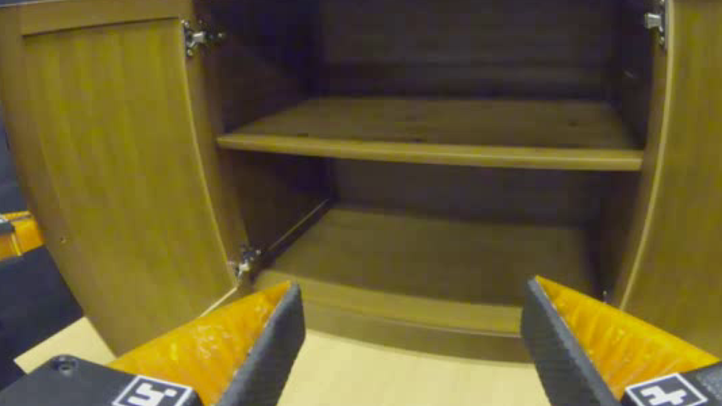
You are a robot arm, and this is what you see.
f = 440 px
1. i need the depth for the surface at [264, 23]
approx. 62.1 cm
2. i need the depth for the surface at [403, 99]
approx. 70.7 cm
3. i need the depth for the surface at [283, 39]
approx. 68.2 cm
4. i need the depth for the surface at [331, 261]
approx. 78.1 cm
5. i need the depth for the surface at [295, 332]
approx. 14.8 cm
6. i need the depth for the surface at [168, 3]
approx. 42.6 cm
